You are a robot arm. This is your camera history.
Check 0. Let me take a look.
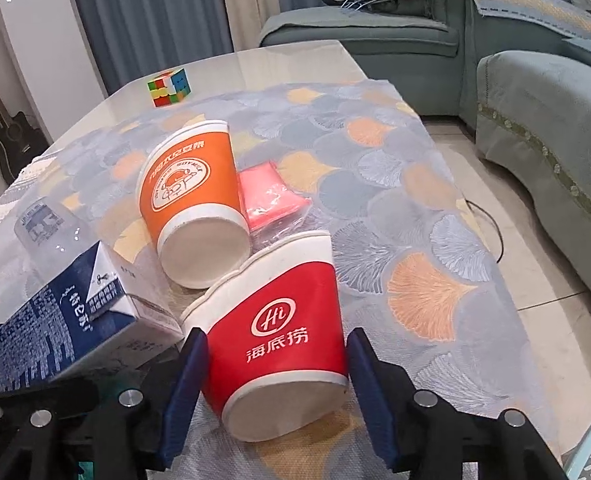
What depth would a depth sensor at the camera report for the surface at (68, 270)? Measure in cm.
10.6 cm from the camera.
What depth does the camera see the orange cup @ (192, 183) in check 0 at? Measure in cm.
Looks like 17.2 cm.
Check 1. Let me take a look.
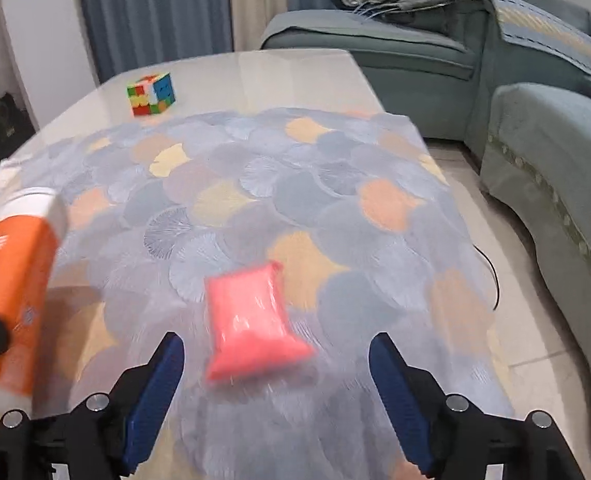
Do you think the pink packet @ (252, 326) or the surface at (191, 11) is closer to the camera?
The pink packet @ (252, 326), it seems.
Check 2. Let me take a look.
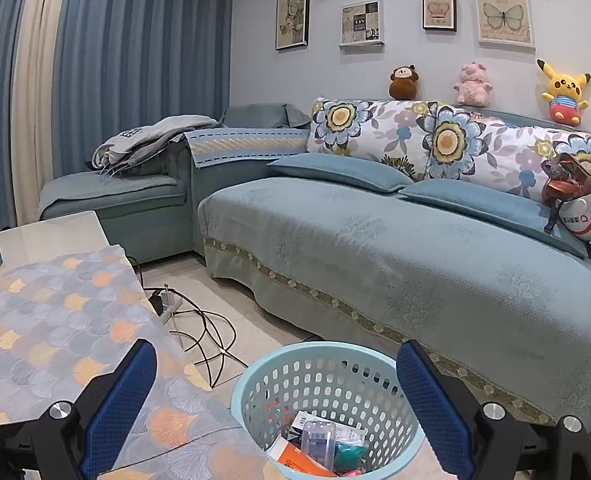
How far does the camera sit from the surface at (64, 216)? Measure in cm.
98.8 cm.
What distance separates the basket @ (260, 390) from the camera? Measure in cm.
It's 44.6 cm away.
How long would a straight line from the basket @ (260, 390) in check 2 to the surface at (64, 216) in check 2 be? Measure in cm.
Close to 104.2 cm.
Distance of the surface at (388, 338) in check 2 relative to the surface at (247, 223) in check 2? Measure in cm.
The distance is about 61.9 cm.
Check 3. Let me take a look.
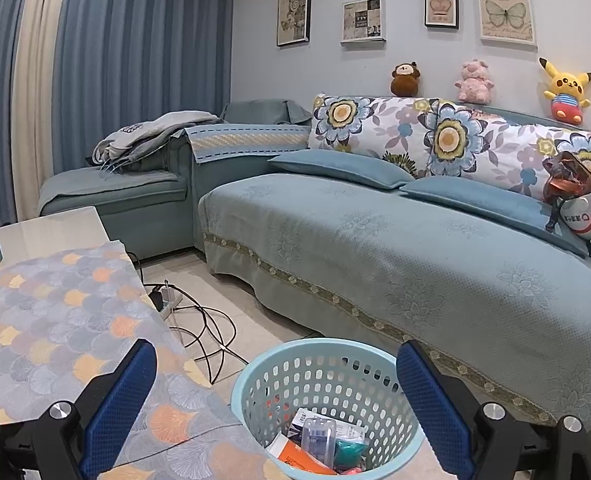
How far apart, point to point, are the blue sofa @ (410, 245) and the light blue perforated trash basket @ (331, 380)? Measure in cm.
Approximately 37.1 cm.
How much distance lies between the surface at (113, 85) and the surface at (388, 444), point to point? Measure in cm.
approx 253.6 cm
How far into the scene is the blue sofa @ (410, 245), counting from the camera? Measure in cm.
Roughly 71.9 cm from the viewpoint.
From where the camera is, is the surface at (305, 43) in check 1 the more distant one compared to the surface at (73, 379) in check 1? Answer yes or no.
Yes.
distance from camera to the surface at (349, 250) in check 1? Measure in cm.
Roughly 20.4 cm.
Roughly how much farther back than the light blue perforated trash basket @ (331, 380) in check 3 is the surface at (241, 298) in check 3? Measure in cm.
Just about 71.9 cm.
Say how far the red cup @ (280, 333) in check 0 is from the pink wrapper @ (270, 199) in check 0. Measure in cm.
It's about 11.8 cm.
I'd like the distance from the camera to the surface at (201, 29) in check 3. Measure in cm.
I'd say 218.6 cm.
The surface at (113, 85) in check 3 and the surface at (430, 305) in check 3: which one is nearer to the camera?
The surface at (430, 305) in check 3, by the look of it.
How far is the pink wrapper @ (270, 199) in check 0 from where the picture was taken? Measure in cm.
Somewhere near 20.8 cm.
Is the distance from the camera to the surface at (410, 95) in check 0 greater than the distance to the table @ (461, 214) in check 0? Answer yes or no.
Yes.
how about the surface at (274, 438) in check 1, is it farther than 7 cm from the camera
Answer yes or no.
Yes.
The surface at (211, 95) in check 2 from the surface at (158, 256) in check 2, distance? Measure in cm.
Roughly 165.8 cm.
